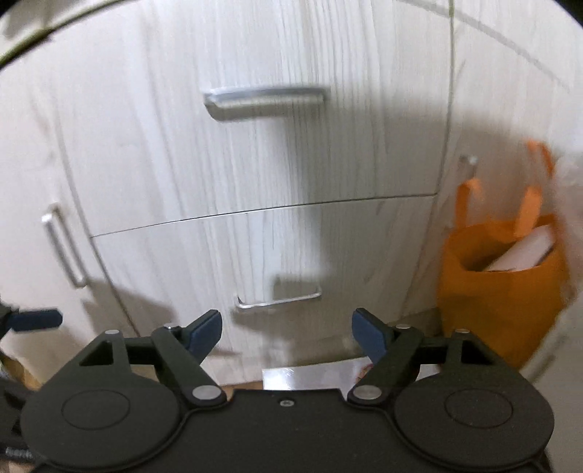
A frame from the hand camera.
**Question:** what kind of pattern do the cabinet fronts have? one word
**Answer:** Woodgrain

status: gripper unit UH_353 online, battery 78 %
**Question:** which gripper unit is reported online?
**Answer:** The gripper unit online is UH_353.

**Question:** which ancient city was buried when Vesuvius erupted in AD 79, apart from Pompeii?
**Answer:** Herculaneum was also buried by the eruption.

**Question:** What's the depth of the point at column 210, row 229 in this frame?
**Answer:** 12.4 inches.

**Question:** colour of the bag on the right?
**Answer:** Bright orange

**Question:** Give me the depth of the metal handle at column 278, row 301.
**Answer:** 15.6 inches.

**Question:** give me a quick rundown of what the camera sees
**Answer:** The view faces a set of pale cabinet fronts with metal bar handles. A bag hangs or stands off to the right, and the black gripper fingers stick up along the bottom edge. A light-coloured flat item is partly visible between the fingers.

